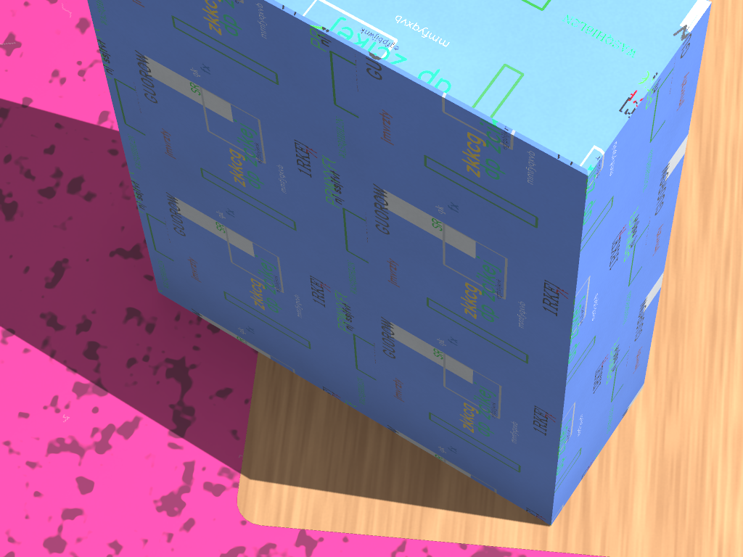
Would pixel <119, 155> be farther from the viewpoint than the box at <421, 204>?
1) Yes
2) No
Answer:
1)
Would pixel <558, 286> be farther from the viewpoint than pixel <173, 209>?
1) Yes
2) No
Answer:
2)
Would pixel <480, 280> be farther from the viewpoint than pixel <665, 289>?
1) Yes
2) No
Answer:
2)
